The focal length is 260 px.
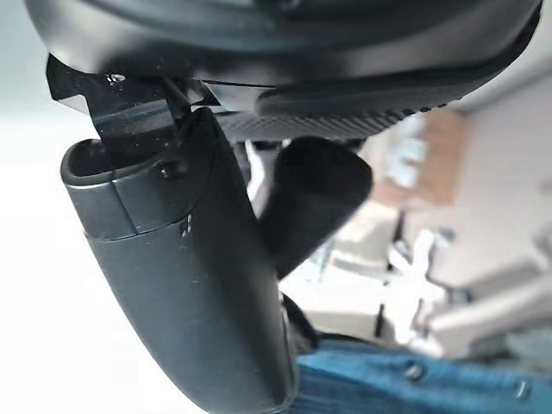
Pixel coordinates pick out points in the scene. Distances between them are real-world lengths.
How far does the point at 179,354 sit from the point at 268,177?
0.189ft

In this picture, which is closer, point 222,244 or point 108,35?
point 108,35

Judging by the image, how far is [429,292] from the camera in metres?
1.030

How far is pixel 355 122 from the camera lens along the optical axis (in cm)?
7.2

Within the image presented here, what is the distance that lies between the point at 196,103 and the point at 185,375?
7.7cm

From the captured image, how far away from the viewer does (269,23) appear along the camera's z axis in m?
0.041

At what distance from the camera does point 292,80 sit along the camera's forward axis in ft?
0.171

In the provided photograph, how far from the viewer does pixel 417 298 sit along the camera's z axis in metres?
1.039

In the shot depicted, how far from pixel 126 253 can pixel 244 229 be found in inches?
1.13

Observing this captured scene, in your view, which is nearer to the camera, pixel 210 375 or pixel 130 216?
pixel 130 216

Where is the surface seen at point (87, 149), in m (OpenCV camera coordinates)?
(-0.043, -0.015, 0.060)

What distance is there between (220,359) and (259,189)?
0.172 feet

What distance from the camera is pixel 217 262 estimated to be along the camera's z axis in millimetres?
66

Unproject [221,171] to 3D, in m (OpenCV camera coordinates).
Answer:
(-0.013, -0.011, 0.064)

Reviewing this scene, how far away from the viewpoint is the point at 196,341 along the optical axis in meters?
0.073

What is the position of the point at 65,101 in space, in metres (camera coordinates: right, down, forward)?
(-0.044, -0.024, 0.055)

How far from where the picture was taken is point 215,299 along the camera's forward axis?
68 millimetres

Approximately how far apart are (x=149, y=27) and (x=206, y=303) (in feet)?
0.194

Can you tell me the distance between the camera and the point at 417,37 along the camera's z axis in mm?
45

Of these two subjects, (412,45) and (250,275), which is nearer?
(412,45)

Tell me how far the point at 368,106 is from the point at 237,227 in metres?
0.044
